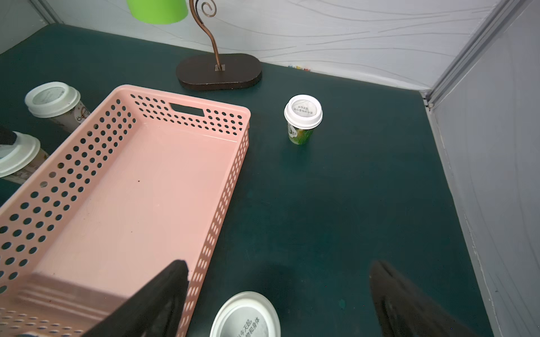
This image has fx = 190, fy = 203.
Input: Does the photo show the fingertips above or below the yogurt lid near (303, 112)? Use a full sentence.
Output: The fingertips appear below the yogurt lid near (303, 112) in the photo.
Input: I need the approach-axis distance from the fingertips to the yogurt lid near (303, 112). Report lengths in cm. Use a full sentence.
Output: Moving straight along its axis, the tool tip reaches the level of the yogurt lid near (303, 112) after 29.9 centimeters.
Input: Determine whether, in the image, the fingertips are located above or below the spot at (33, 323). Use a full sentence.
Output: In the image, the fingertips are above the spot at (33, 323).
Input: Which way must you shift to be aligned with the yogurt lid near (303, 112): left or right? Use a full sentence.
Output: Compared with the jaws, the yogurt lid near (303, 112) is off to the right.
